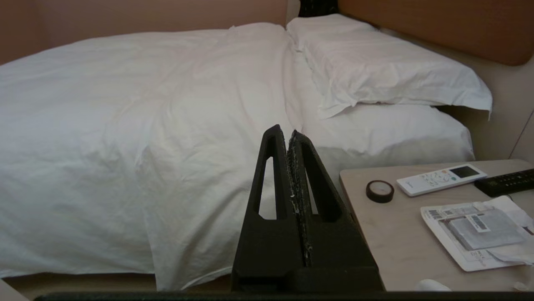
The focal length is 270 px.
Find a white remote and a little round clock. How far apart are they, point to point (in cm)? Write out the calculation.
White remote: pixel (441, 179), depth ~ 59.5 cm
Little round clock: pixel (380, 191), depth ~ 56.9 cm
Gap across the image ~ 14.8 cm
Depth gap = 59.5 - 56.9 = 2.6 cm
Straight-line distance = sqrt(gap across the image**2 + depth gap**2) = sqrt(14.8**2 + 2.6**2) = 15.0 cm
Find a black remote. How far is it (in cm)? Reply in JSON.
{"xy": [507, 182], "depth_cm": 56.9}
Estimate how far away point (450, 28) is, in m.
0.839
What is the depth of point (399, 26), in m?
1.159
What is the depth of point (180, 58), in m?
1.308
